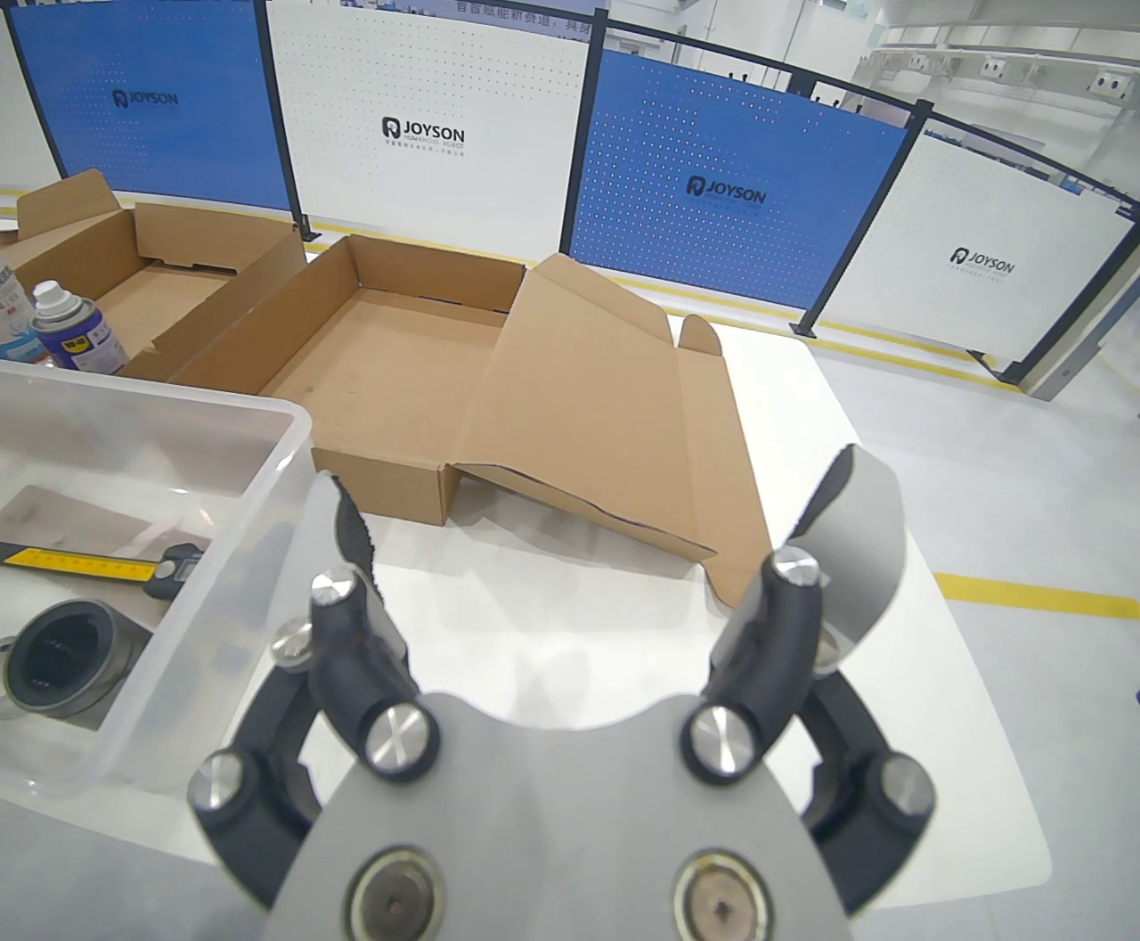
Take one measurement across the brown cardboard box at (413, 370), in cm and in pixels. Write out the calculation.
Actual size ≈ 47.9 cm
Opposite edges: (233, 325), (747, 455)
Size in the image = √((747 − 233)² + (455 − 325)²) = 530 px
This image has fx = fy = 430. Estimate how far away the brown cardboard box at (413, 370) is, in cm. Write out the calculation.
Distance = focal length × actual size ÷ size in the image = 430 × 47.9 ÷ 530 = 38.9 cm
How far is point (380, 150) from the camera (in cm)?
207.8
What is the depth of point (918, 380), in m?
2.24
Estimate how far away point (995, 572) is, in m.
1.38
